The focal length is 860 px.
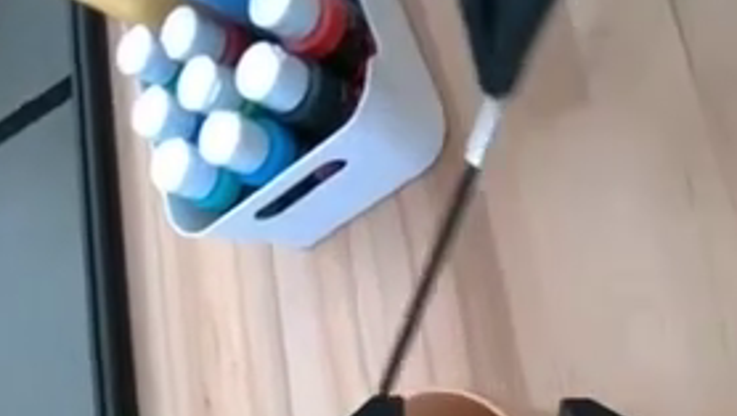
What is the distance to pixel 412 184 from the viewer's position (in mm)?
463

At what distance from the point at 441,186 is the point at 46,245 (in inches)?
74.03

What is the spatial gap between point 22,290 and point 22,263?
0.224 feet

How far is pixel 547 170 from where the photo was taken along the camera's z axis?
0.42 metres

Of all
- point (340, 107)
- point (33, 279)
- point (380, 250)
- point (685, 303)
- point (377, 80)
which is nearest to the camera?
point (685, 303)

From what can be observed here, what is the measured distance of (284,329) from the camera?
0.49 meters

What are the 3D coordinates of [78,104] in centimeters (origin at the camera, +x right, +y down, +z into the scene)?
(-20.9, -7.3, 64.0)

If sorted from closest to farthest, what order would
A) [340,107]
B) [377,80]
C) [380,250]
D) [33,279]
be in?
[377,80]
[340,107]
[380,250]
[33,279]

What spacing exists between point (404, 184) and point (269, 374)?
0.452ft

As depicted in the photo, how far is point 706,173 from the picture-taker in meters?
0.37

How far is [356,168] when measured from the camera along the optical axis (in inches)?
16.81

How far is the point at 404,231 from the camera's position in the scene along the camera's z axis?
460mm

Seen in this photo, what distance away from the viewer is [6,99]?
2375 millimetres

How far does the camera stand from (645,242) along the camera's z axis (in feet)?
1.24

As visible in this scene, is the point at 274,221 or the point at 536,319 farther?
the point at 274,221

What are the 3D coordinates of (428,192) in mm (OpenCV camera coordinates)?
(32, -8, 456)

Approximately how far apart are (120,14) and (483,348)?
253mm

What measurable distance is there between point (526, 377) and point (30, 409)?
6.262 ft

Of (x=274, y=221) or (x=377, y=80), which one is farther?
(x=274, y=221)

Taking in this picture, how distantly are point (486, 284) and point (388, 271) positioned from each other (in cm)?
6.1

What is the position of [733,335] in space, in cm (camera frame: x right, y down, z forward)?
(15.2, 5.3, 34.7)

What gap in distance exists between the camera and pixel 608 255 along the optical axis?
387 millimetres

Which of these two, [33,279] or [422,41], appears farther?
[33,279]
